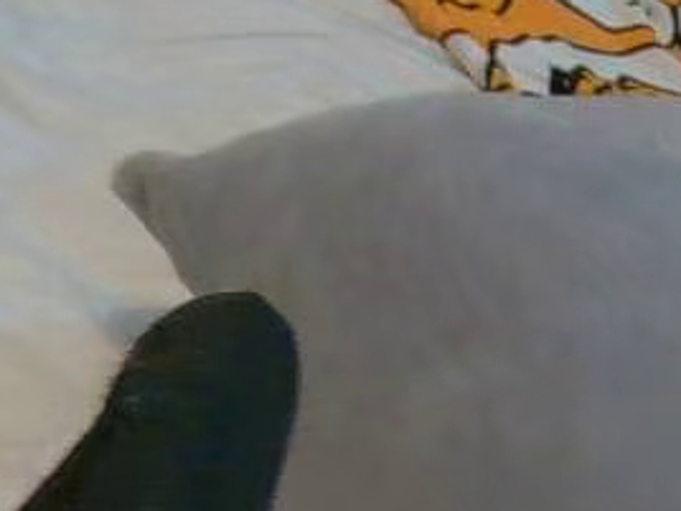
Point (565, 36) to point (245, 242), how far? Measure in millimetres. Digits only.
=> 405
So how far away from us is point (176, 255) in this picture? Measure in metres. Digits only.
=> 0.352
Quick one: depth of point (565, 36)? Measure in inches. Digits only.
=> 26.0
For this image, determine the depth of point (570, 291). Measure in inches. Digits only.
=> 9.7
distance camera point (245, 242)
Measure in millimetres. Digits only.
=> 319
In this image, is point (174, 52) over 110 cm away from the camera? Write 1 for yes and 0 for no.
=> 0
